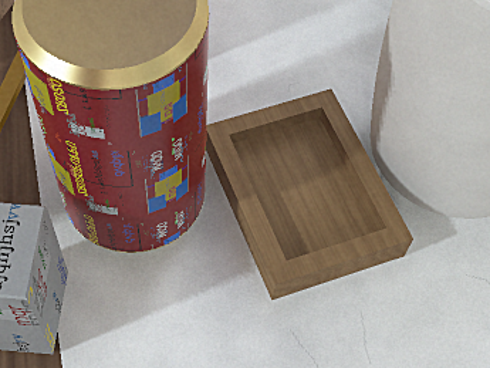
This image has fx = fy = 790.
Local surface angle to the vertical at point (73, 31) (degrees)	90
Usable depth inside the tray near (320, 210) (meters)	0.008
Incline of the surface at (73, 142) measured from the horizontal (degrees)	90
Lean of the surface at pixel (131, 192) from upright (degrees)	0
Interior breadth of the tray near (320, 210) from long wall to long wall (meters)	0.047
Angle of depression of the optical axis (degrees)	58
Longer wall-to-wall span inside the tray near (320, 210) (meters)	0.069
